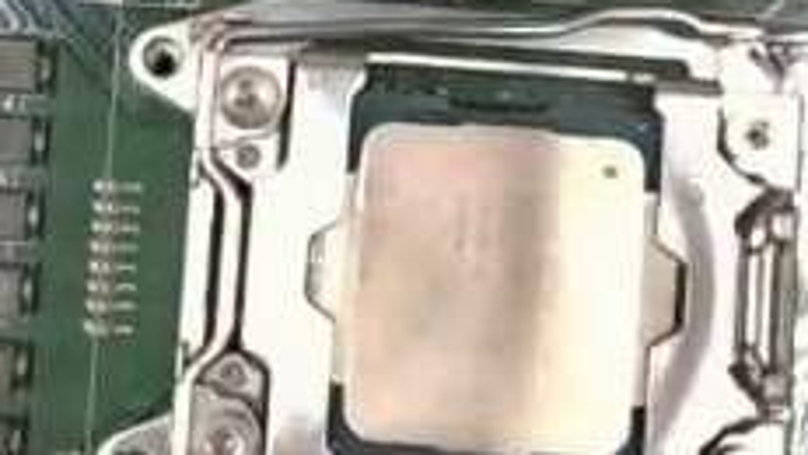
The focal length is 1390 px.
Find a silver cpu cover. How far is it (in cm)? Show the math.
Pixel: (484, 330)
Opposite edges: (191, 259), (794, 306)
Span in the image = sqrt((794 - 191)**2 + (306 - 259)**2) = 605 px
Physical span ~ 8.2 cm
Depth = focal length * physical span / span in the image = 1390 * 8.2 / 605 = 18.8 cm
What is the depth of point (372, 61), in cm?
19.0
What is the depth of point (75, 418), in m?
0.190
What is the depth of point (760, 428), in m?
0.186
